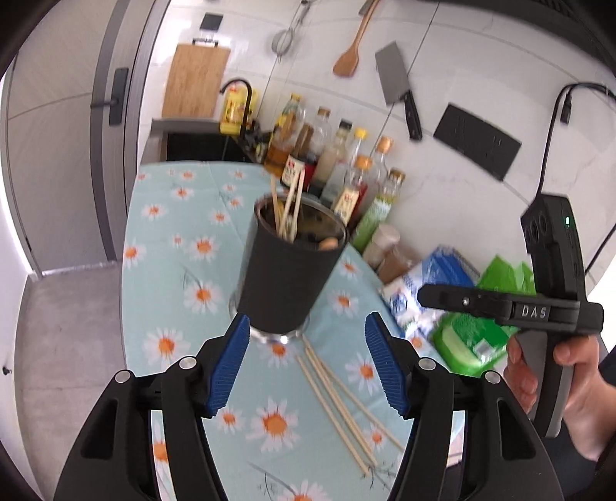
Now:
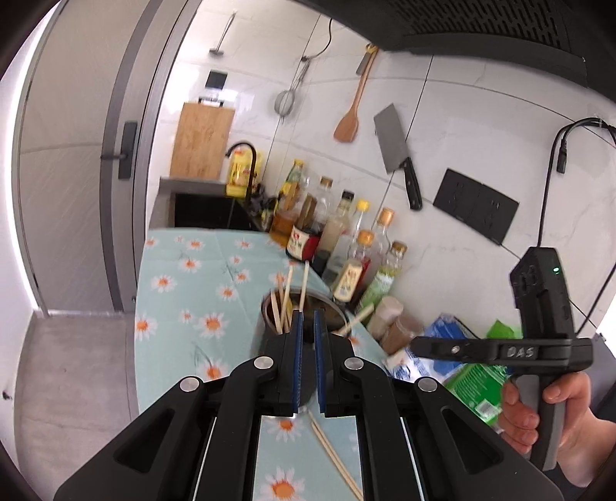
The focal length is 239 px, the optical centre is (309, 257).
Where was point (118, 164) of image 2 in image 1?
[108, 111]
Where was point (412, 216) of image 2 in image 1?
[412, 146]
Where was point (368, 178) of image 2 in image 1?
[367, 110]
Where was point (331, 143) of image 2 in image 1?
[330, 78]
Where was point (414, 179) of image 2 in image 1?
[415, 111]
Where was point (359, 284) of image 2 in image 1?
[355, 211]
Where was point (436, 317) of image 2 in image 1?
[434, 247]
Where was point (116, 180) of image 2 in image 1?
[106, 127]
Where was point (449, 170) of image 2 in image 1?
[450, 105]
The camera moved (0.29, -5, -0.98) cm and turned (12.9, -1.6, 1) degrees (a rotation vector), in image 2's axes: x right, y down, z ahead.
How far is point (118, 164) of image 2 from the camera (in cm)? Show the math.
Match in image 1: (108, 111)
Lens distortion: too large to triangulate
Depth ≈ 78.8 cm
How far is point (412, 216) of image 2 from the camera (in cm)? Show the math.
Match in image 1: (412, 146)
Lens distortion: too large to triangulate
Depth ≈ 49.8 cm
